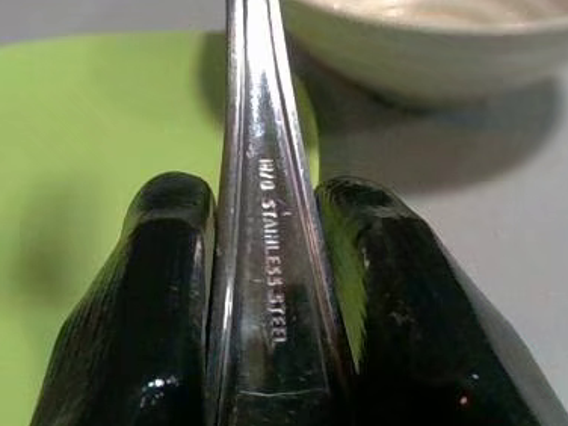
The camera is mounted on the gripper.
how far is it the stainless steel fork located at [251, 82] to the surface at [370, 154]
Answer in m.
0.129 metres
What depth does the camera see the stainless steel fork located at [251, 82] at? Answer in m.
0.101 metres
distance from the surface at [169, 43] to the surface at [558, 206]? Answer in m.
0.170 metres
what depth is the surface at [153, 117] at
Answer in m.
0.242 metres
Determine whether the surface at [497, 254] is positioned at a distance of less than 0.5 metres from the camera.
Yes
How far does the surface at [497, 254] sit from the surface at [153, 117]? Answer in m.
0.135 metres
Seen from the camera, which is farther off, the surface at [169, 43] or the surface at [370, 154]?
The surface at [169, 43]
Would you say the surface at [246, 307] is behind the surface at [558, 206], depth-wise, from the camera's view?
No
